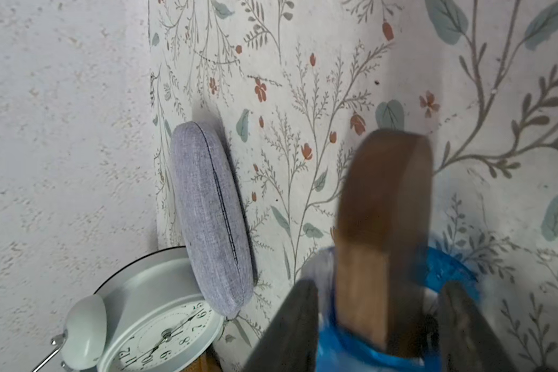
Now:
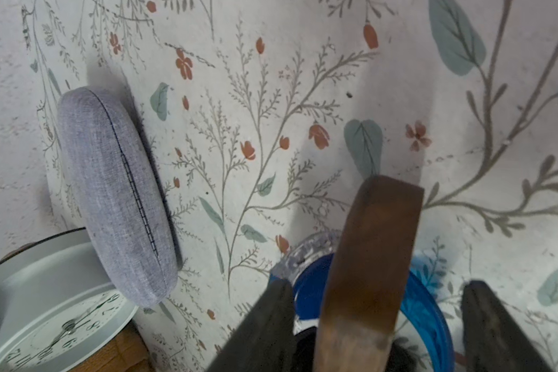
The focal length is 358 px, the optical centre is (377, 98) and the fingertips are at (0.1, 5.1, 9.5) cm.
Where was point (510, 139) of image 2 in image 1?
[495, 87]
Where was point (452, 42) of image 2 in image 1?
[443, 20]
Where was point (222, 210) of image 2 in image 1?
[288, 214]
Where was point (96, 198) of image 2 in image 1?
[194, 208]
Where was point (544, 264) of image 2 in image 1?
[541, 197]
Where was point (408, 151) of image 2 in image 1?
[424, 119]
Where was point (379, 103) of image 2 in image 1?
[398, 83]
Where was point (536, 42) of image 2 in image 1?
[501, 4]
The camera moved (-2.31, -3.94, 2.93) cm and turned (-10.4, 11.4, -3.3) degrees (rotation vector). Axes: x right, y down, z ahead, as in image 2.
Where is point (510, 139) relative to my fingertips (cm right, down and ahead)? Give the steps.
Same point in image 1: (495, 87)
Lens distortion: small
Without the rotation = (495, 87) rotated by (10.4, -11.4, 3.3) degrees = (424, 27)
Parallax in y = 27 - 139 = -112 px
Pixels from centre = 27 - 98 = -71 px
Depth = (focal length × move down - pixels from centre × move ahead) / parallax = (358 × (-3.94) - (-71) × 2.93) / (-112) = (-1410.52 - (-208.03)) / (-112) = -1202.49 / (-112) = 10.7 cm
Right of the camera = (x - centre x) × depth / focal length = (510 - 377) × 10.7 / 358 = 4.0 cm
Down from the camera = (y - centre y) × depth / focal length = (139 - 98) × 10.7 / 358 = 1.2 cm
Offset = (right, down, depth) - fingertips = (4.0, 1.2, 10.7) - (0.1, 5.1, 9.5) = (3.9, -3.9, 1.2) cm
Between the fingers? no
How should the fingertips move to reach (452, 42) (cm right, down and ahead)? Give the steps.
Same point in image 1: (443, 20)
Lens distortion: small
Without the rotation = (443, 20) rotated by (10.4, -11.4, 3.3) degrees = (379, -48)
Parallax in y = -48 - 42 = -90 px
Pixels from centre = -48 - 98 = -146 px
Depth = (focal length × move down - pixels from centre × move ahead) / parallax = (358 × (-3.94) - (-146) × 2.93) / (-90) = (-1410.52 - (-427.78)) / (-90) = -982.74 / (-90) = 10.9 cm
Right of the camera = (x - centre x) × depth / focal length = (452 - 377) × 10.9 / 358 = 2.3 cm
Down from the camera = (y - centre y) × depth / focal length = (42 - 98) × 10.9 / 358 = -1.7 cm
Offset = (right, down, depth) - fingertips = (2.3, -1.7, 10.9) - (0.1, 5.1, 9.5) = (2.2, -6.8, 1.4) cm
Between the fingers? no
